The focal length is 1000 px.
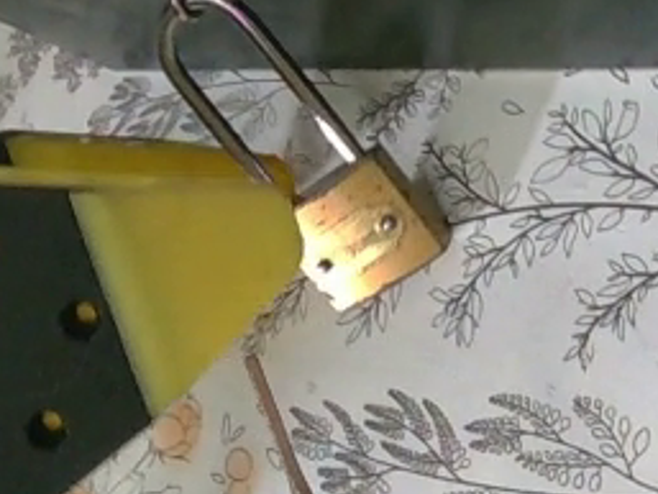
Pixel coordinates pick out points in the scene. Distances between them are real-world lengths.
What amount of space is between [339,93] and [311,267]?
0.179 ft

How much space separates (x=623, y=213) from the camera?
0.614 ft

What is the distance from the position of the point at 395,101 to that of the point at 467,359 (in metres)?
0.065

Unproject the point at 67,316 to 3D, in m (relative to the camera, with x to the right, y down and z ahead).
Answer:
(-0.039, 0.010, 0.149)

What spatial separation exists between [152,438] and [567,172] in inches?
5.19

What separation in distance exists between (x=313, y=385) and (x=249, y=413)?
2.2cm

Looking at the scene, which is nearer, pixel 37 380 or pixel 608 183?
pixel 37 380

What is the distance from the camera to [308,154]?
0.248 meters

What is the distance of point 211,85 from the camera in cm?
28.2

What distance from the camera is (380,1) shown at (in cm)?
18.8

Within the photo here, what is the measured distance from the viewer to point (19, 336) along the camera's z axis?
14.6cm

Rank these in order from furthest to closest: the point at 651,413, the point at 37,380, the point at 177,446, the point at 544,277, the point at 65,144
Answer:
the point at 177,446 > the point at 65,144 > the point at 544,277 > the point at 651,413 > the point at 37,380

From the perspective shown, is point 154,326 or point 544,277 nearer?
point 154,326

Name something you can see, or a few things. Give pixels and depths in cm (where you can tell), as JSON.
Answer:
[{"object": "padlock", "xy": [369, 236], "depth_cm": 20.4}, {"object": "thin key", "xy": [295, 474]}]

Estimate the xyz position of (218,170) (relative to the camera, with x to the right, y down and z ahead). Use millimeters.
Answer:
(-23, -16, 209)

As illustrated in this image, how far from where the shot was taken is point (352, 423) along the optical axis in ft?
0.719

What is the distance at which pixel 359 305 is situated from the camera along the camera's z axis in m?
0.226

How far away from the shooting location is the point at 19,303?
0.476 ft
